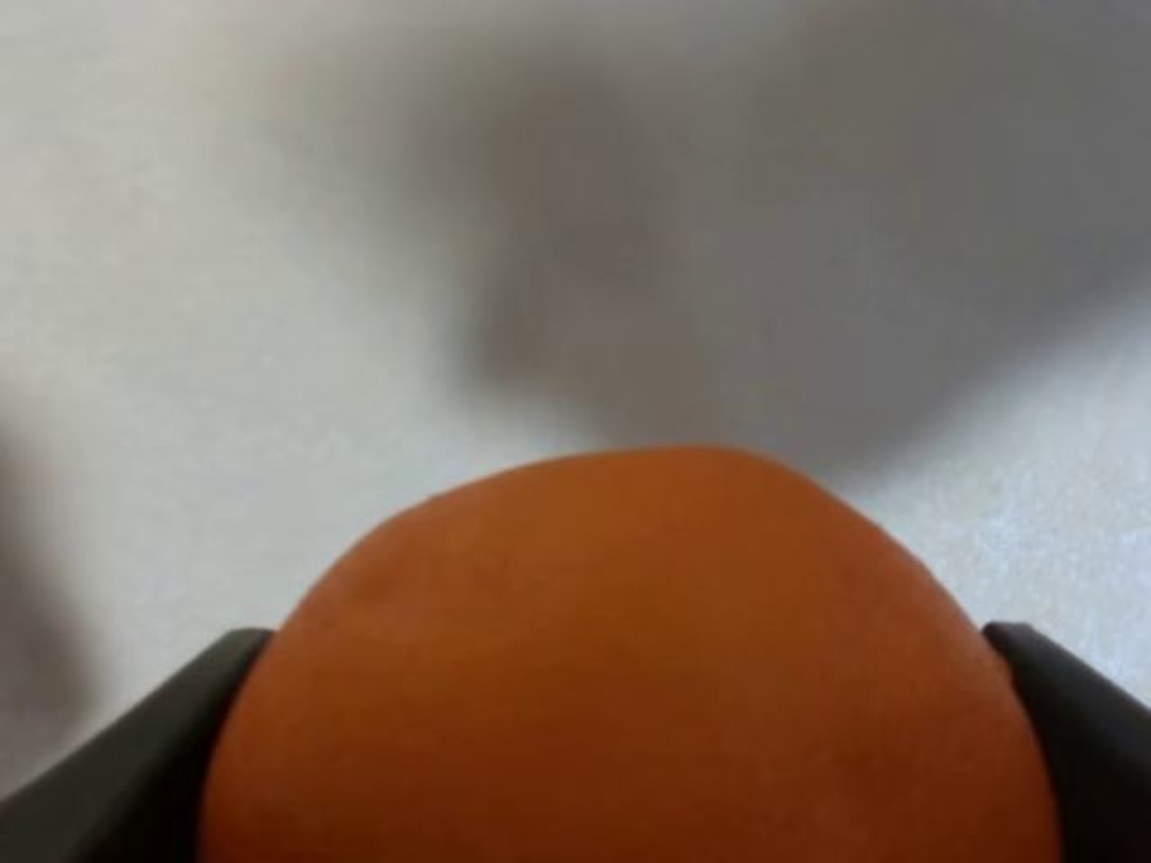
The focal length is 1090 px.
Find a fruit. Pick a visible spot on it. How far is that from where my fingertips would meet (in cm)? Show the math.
Where the fingertips would meet: pixel (616, 704), depth ≈ 12.4 cm
Fruit: pixel (630, 666), depth ≈ 8.5 cm
Forward = object depth - fingertip depth = 8.5 - 12.4 = -3.9 cm
Right of the fingertips ≈ 0.0 cm
Down from the fingertips ≈ -1.2 cm
Distance = sqrt(forward^2 + right^2 + down^2) = sqrt((-3.9)^2 + 0.0^2 + (-1.2)^2) = 4.1 cm
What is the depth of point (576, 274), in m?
0.16
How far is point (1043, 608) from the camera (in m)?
0.20
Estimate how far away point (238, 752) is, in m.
0.09
